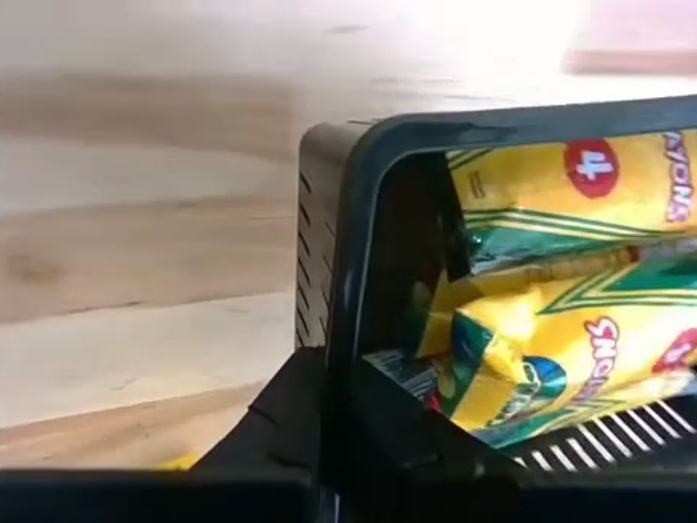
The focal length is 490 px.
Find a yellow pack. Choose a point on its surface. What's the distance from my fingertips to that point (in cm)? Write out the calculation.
Where the fingertips would meet: pixel (324, 364), depth: about 11.0 cm
Yellow pack: pixel (556, 342), depth: about 10.5 cm
Ahead = object depth - fingertip depth = 10.5 - 11.0 = -0.5 cm
Right of the fingertips: about 5.0 cm
Down from the fingertips: about -0.5 cm
Distance = sqrt(ahead^2 + right^2 + down^2) = sqrt((-0.5)^2 + 5.0^2 + (-0.5)^2) = 5.0 cm
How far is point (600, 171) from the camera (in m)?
0.102
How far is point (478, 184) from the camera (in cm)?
9.8
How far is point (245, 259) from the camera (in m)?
0.202
